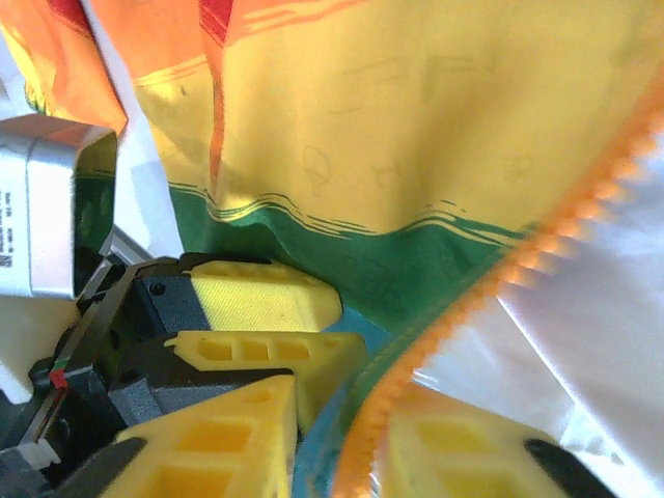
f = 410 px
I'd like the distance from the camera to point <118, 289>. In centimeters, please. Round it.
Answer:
Its depth is about 15cm.
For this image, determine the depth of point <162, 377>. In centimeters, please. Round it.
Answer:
About 11cm from the camera.
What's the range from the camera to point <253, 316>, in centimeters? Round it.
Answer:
Depth: 17cm.
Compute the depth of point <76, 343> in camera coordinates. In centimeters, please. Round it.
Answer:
13cm, roughly.
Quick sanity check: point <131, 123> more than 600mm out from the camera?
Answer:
No
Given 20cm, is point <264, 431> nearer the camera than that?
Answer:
Yes
